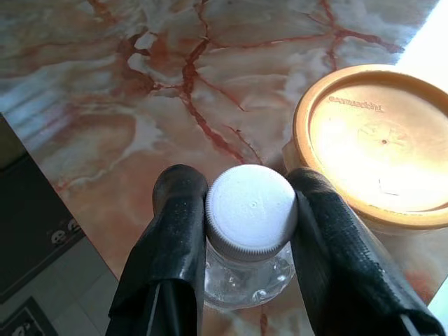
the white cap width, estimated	0.027 m
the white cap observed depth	0.085 m
